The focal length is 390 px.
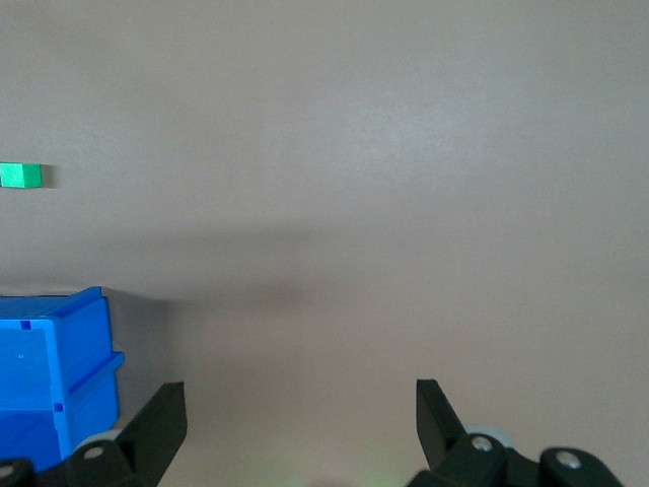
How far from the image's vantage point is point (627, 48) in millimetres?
547

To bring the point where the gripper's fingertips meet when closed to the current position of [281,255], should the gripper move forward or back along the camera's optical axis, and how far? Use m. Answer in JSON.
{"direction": "forward", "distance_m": 0.462}

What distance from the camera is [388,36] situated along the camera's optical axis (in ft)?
1.835

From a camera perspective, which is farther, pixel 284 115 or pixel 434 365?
pixel 434 365

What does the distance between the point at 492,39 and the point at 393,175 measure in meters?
0.234

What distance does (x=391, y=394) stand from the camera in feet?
2.164

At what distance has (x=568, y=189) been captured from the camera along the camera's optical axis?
1.926 feet

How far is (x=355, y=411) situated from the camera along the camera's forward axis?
668 millimetres

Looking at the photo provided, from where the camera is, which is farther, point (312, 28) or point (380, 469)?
point (380, 469)

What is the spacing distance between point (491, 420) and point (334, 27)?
674mm

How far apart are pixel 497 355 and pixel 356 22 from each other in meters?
0.559

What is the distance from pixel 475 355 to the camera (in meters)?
0.642

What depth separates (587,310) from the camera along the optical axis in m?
0.620

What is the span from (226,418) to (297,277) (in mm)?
287

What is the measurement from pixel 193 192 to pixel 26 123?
28.0 cm

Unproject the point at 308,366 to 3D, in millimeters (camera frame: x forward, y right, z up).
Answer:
(658, -31, -204)

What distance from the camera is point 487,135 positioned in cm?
57.8

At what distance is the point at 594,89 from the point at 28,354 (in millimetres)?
974

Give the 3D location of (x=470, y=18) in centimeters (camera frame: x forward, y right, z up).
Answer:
(55.0, 20.2, 32.0)

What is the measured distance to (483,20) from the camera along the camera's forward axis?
0.550 m

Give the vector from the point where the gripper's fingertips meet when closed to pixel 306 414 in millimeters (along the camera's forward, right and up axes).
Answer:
(510, -24, -232)

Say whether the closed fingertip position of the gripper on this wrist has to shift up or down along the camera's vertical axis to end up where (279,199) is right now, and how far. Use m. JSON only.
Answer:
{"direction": "up", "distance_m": 0.131}

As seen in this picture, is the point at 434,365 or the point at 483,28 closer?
the point at 483,28

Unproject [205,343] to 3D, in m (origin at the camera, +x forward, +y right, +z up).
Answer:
(0.658, -0.204, -0.165)

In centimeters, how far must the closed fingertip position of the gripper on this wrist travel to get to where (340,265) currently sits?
46.3
